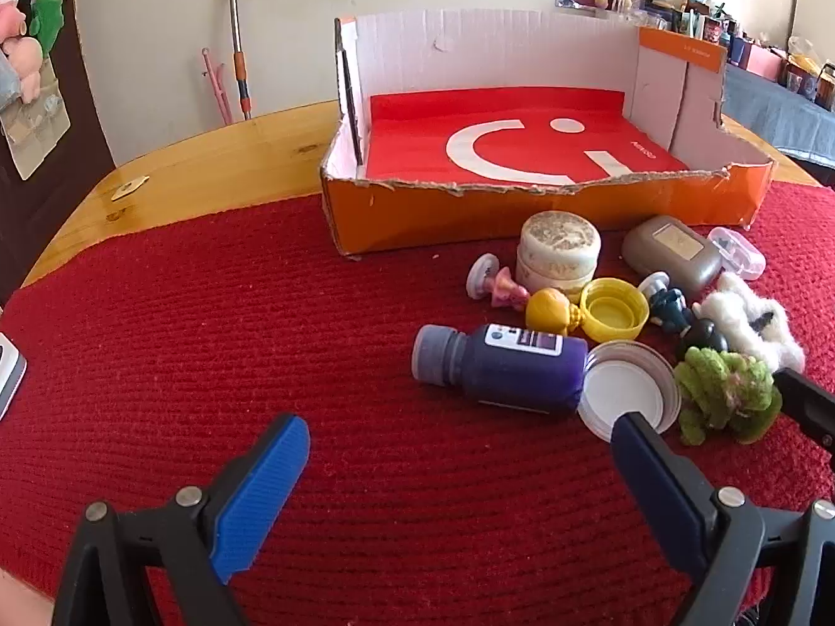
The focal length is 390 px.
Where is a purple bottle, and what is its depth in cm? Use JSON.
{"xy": [508, 367], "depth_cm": 11.7}
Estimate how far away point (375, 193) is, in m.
0.16
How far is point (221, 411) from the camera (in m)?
0.13
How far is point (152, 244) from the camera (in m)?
0.22
